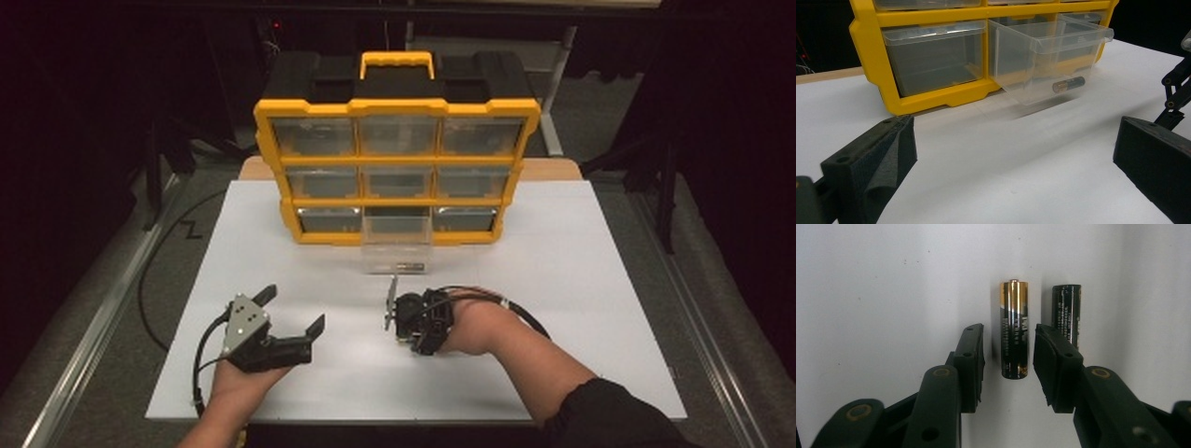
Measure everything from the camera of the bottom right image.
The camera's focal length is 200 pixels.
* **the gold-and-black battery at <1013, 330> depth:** 8.9 centimetres
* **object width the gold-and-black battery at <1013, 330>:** 1.2 centimetres
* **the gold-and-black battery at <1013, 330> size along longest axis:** 4.5 centimetres
